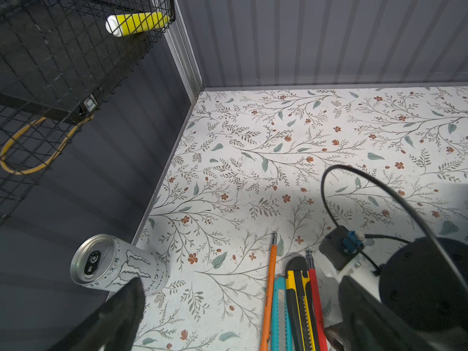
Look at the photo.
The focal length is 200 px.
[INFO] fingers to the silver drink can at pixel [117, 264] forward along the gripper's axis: 11 cm
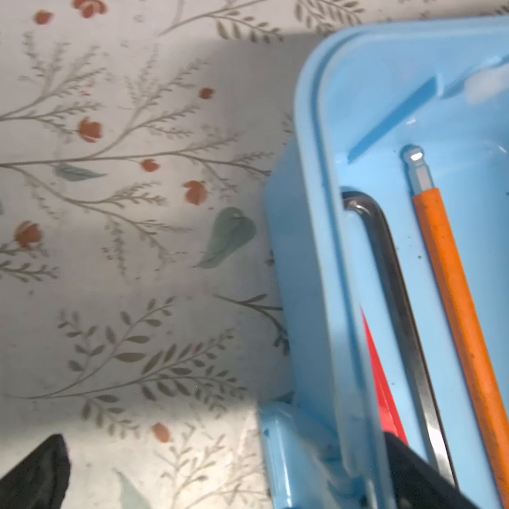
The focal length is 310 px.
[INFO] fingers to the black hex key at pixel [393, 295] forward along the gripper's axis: 7 cm
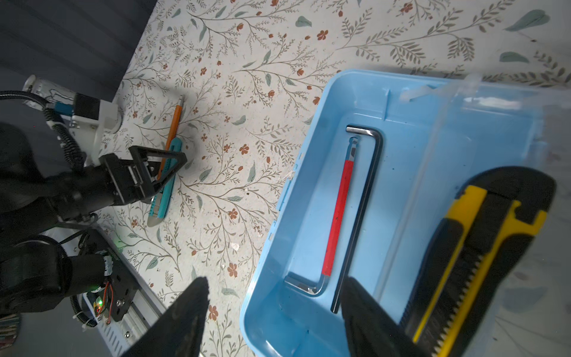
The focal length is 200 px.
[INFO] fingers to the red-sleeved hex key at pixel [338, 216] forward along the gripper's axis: 12 cm
